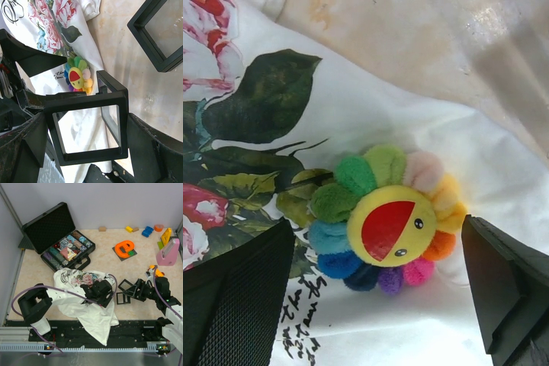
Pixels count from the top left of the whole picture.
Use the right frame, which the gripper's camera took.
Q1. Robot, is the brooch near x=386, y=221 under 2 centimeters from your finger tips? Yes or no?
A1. Yes

